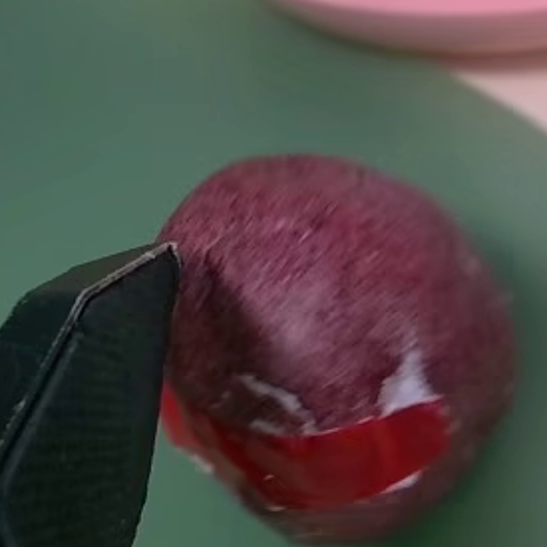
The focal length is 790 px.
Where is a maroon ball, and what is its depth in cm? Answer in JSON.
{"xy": [339, 370], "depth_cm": 10.4}
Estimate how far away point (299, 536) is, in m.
0.12
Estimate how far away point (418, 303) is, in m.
0.11
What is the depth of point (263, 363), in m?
0.11
